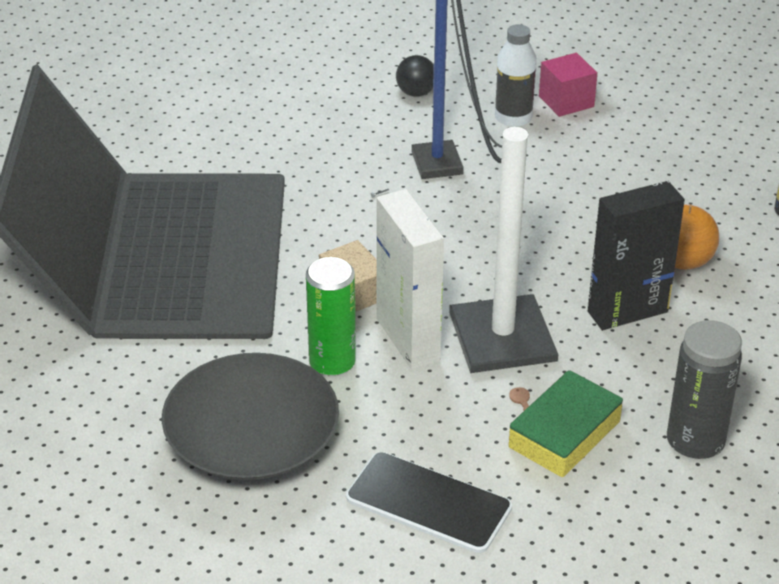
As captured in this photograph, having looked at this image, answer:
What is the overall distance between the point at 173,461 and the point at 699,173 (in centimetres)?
81.1

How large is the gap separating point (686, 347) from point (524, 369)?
24.0 cm

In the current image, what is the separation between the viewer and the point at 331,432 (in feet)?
5.755

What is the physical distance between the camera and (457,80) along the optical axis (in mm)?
2330

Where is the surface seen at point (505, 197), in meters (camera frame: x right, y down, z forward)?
(0.123, -0.100, 1.782)

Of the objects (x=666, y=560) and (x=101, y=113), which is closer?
(x=666, y=560)

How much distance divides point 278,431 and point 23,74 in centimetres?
80.0

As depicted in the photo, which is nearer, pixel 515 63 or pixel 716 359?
pixel 716 359

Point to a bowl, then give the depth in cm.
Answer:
(250, 415), 182.3 cm

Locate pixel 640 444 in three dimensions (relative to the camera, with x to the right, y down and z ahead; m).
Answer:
(0.269, 0.163, 1.798)

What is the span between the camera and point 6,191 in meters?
1.856

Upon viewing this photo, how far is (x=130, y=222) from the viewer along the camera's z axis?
206.4 centimetres

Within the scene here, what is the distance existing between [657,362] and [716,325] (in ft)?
0.607

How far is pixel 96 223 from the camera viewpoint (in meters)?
2.017

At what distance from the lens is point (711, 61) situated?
2370mm

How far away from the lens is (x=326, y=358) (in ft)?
6.084

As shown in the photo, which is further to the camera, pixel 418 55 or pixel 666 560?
pixel 418 55

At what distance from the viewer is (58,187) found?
1967 mm
